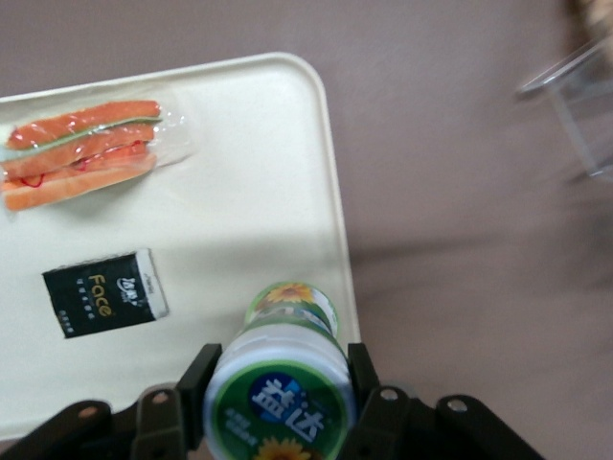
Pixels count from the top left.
Question: what's the real distance the green gum at pixel (283, 369) to the spot at (156, 356)
Give it in inches. Return JSON.
Answer: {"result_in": 9.1}

Question: I need to know: is the spot at (47, 54) nearer the camera than the green gum at pixel (283, 369) is? Return JSON.
Answer: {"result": false}

Question: For this image, is the spot at (111, 244) less than 9 inches away from the camera? Return JSON.
Answer: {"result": false}

Question: Depth-wise, which is further back, the spot at (64, 390) or the spot at (126, 310)? Return JSON.
Answer: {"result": "spot at (64, 390)"}

Question: How much distance lies between the spot at (47, 54) and the spot at (249, 360), point to point, in inches? Return JSON.
Answer: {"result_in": 11.3}

Question: Give the range difference of the spot at (227, 136) relative to the spot at (249, 360). Give it in inches. Return JSON.
Answer: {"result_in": 6.2}

Question: Let me know the depth of the spot at (156, 356). Give it in inches. Return JSON.
Answer: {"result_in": 12.1}

Question: Distance, the spot at (126, 310) to the spot at (227, 136), in inches? Return JSON.
Answer: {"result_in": 5.8}

